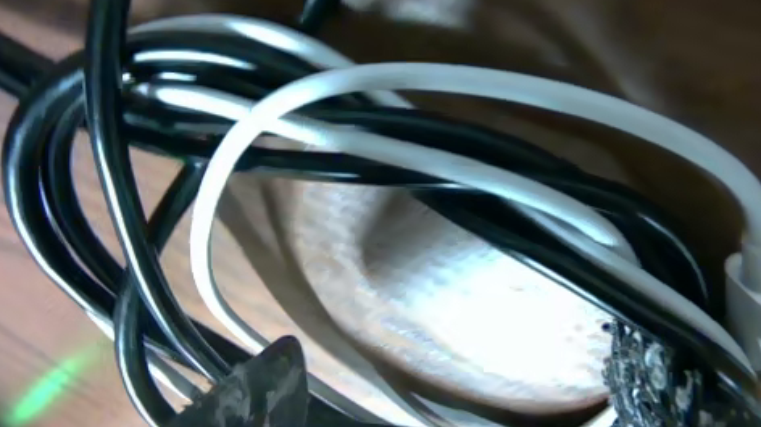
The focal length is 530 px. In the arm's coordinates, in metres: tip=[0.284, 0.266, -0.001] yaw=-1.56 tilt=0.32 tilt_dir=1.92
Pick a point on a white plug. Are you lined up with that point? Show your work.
White plug: at (760, 310)
Going straight down, the gripper lands at: (470, 340)
Gap right in the image ≈ 0.044 m
Gap up in the image ≈ 0.028 m
Image right, in the arm's axes = (cos(yaw), sin(yaw)) = (cos(-1.56), sin(-1.56)) = (0.011, -1.000)
Image up, in the arm's axes = (-sin(yaw), cos(yaw)) = (1.000, 0.011)
Move = gap right × image right + gap up × image up = 0.044 × (0.011, -1.000) + 0.028 × (1.000, 0.011) = (0.028, -0.044) m
Target = tip + move = (0.284, 0.266) + (0.028, -0.044) = (0.312, 0.222) m
Distance to move = √(0.028² + (-0.044)²) = 0.052 m
Lined up (within 0.02 m)? 0.052 ≥ 0.02, so no
